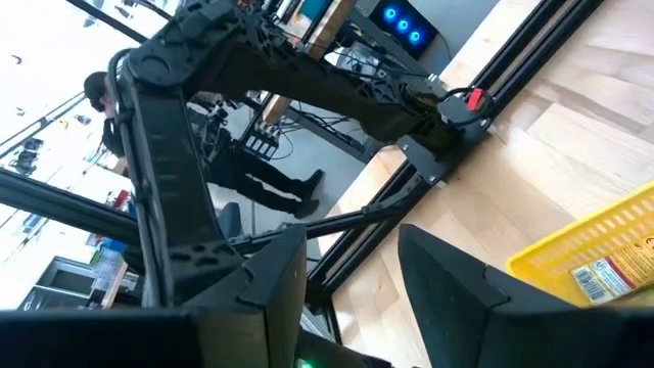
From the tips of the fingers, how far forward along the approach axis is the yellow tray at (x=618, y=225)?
approximately 0.153 metres

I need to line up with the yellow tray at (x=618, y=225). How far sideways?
right 0.238 metres

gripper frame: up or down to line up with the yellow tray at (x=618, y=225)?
down

